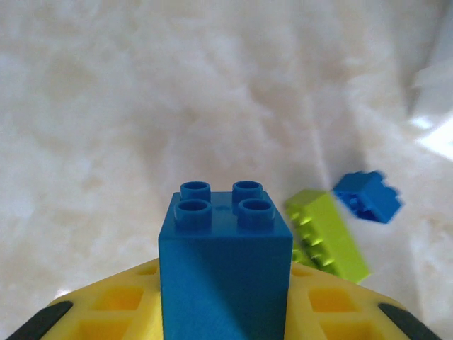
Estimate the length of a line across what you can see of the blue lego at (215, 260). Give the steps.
Physical size ~ 3.1 cm
Endpoints: (159, 260), (290, 260)
Size in pixels = 290 - 159 = 131 px
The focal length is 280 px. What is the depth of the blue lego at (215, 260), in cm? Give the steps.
Depth = focal length * physical size / size in pixels = 280 * 3.1 / 131 = 6.6 cm
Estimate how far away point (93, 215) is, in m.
0.180
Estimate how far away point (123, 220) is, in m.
0.183
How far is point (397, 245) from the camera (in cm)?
22.3
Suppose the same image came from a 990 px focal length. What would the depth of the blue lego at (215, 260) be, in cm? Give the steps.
Depth = focal length * physical size / size in pixels = 990 * 3.1 / 131 = 23.4 cm
